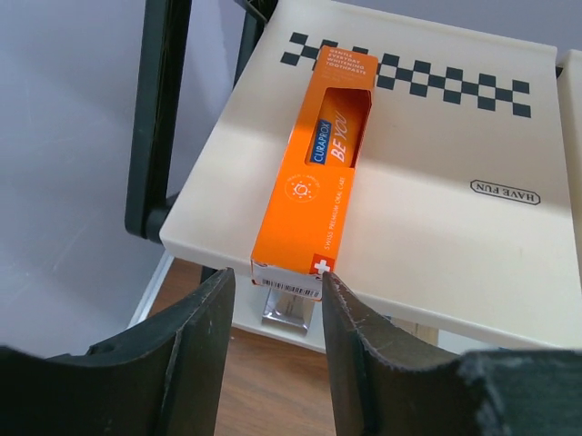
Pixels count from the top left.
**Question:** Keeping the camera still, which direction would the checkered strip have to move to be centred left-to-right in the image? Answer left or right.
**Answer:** Left.

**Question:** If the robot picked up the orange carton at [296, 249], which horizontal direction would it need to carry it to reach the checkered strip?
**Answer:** Right.

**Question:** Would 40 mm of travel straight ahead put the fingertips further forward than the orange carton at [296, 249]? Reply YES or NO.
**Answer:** YES.

